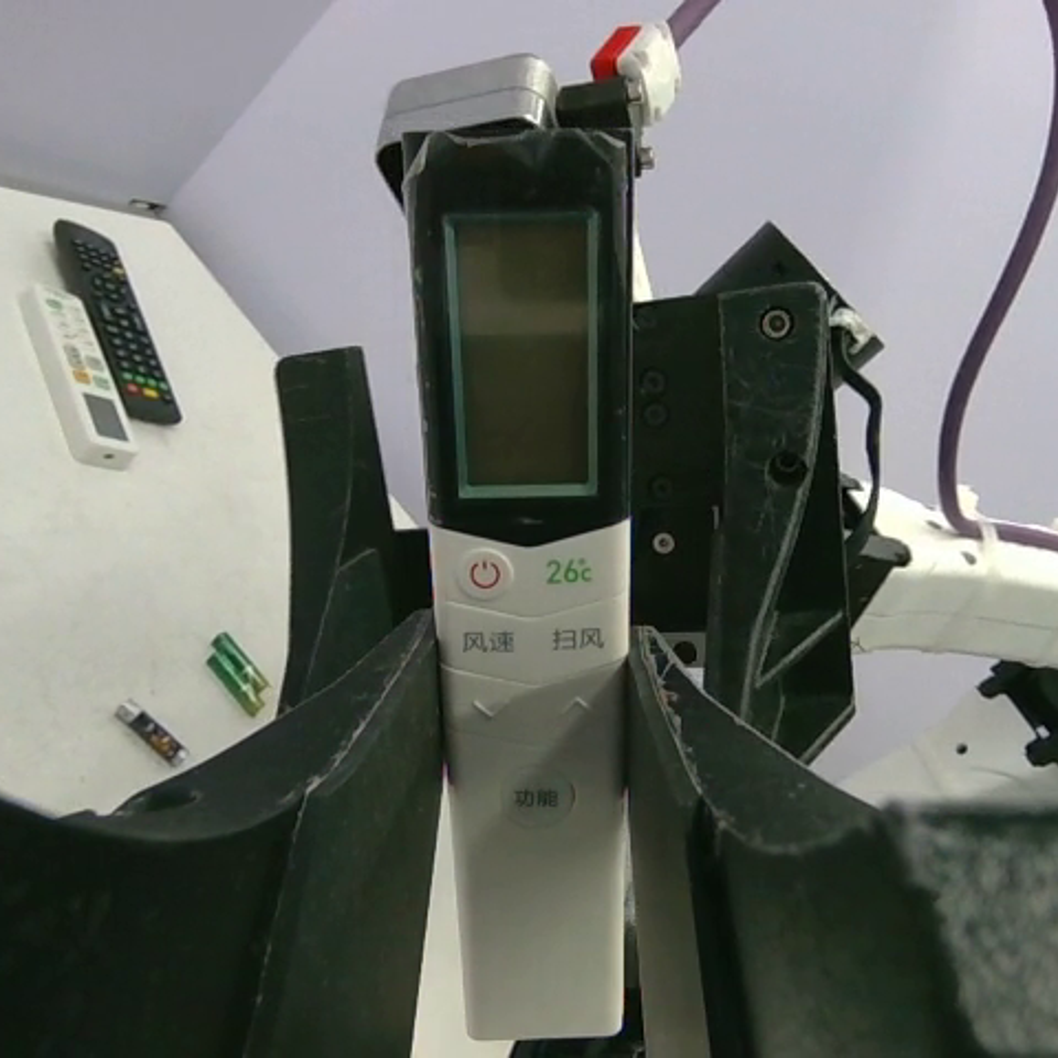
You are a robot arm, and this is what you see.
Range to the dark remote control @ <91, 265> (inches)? In this image, the depth of the dark remote control @ <91, 265> is roughly 25.3 in.
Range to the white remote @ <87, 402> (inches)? In this image, the depth of the white remote @ <87, 402> is roughly 21.6 in.
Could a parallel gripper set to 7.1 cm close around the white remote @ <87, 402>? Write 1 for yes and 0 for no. 1
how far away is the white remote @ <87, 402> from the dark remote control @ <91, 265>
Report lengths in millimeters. The real-world distance between the dark remote control @ <91, 265> and the white remote @ <87, 402> is approximately 158 mm.
